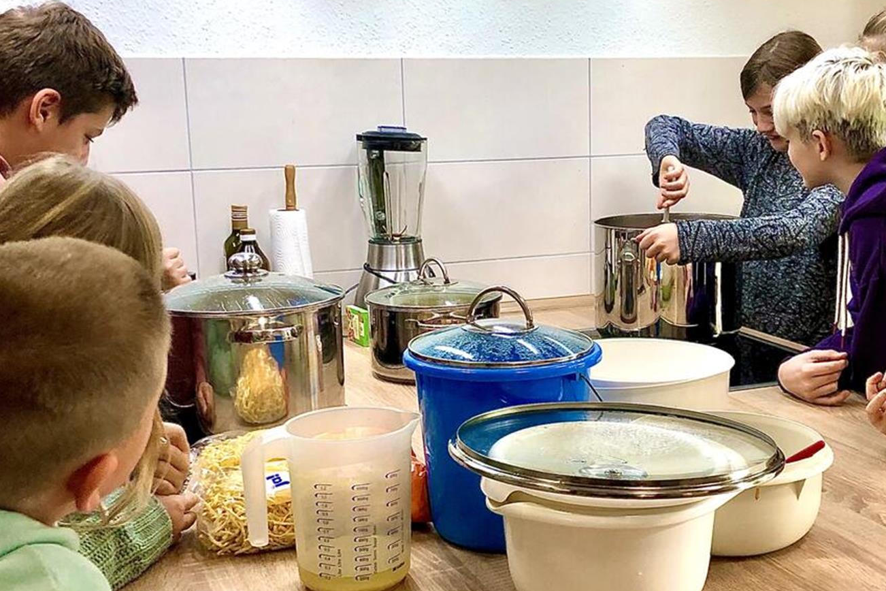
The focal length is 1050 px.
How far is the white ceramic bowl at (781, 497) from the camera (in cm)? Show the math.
Opposite edges: (754, 412), (754, 556)
Real span ≈ 12.1 cm
Apparent span = 556 - 412 = 144 px
Depth = focal length * real span / apparent span = 1050 * 12.1 / 144 = 88.2 cm
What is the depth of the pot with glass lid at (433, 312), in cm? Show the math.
Opposite edges: (372, 372), (483, 286)
Real span ≈ 19.2 cm
Apparent span = sqrt((483 - 372)^2 + (372 - 286)^2) = 140 px
Depth = focal length * real span / apparent span = 1050 * 19.2 / 140 = 144.0 cm
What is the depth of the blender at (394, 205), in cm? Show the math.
Opposite edges: (391, 125), (389, 286)
Real span ≈ 30.3 cm
Apparent span = sqrt((391 - 389)^2 + (286 - 125)^2) = 161 px
Depth = focal length * real span / apparent span = 1050 * 30.3 / 161 = 197.6 cm
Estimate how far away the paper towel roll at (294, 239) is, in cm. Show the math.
Opposite edges: (287, 209), (294, 276)
Real span ≈ 12.3 cm
Apparent span = sqrt((294 - 287)^2 + (276 - 209)^2) = 67 px
Depth = focal length * real span / apparent span = 1050 * 12.3 / 67 = 192.8 cm
